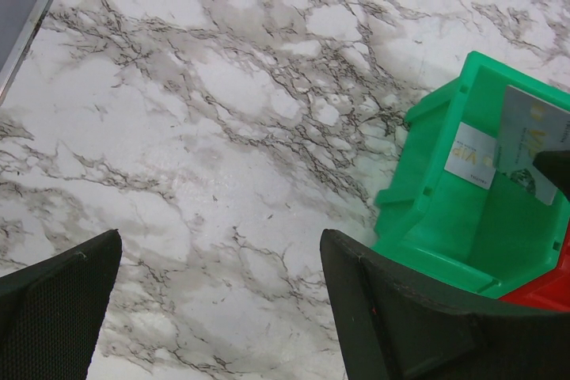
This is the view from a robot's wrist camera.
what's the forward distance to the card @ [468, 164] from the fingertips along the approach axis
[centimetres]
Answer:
Close to 16.1 centimetres.
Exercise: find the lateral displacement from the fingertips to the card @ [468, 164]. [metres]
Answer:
About 0.242 metres right, I think.
